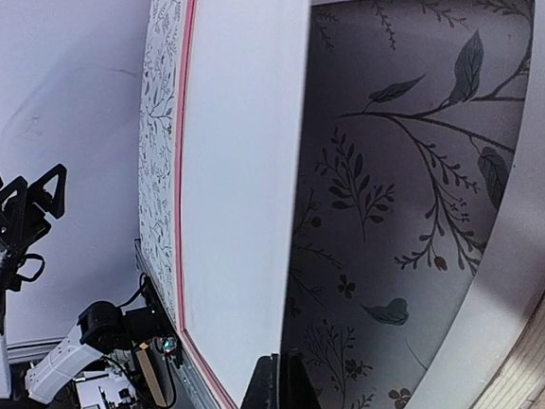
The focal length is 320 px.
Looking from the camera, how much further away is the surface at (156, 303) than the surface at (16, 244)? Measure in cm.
I'd say 25.8 cm.
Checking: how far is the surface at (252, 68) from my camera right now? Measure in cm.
Close to 20.3 cm.
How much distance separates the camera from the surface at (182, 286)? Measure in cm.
About 39.2 cm.
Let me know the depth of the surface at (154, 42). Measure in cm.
Roughly 42.7 cm.
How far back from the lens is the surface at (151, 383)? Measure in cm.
Around 75.3 cm.
